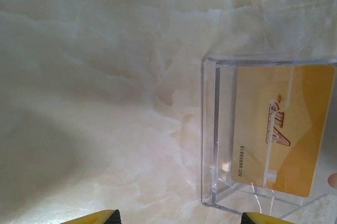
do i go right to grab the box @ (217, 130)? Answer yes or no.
yes

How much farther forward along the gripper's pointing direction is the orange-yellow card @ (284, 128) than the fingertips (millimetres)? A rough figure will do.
64

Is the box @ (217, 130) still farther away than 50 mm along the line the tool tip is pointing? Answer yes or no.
yes

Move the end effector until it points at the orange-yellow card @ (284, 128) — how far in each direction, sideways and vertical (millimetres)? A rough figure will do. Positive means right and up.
66, 14

